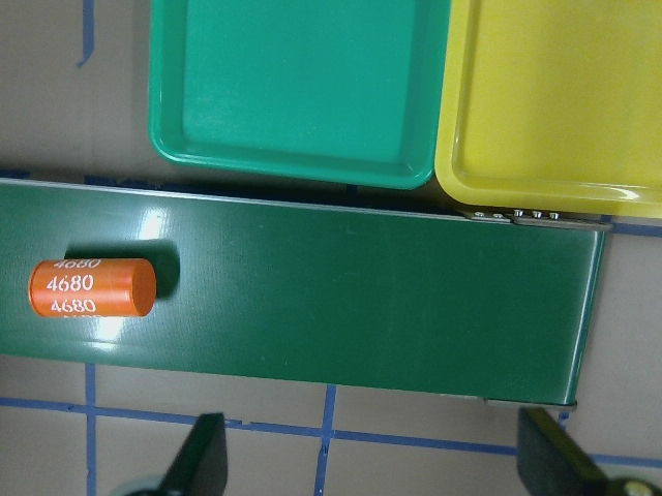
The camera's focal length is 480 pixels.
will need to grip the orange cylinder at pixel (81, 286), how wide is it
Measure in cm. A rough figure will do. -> ~4 cm
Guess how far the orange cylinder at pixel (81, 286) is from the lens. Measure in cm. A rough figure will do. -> ~37 cm
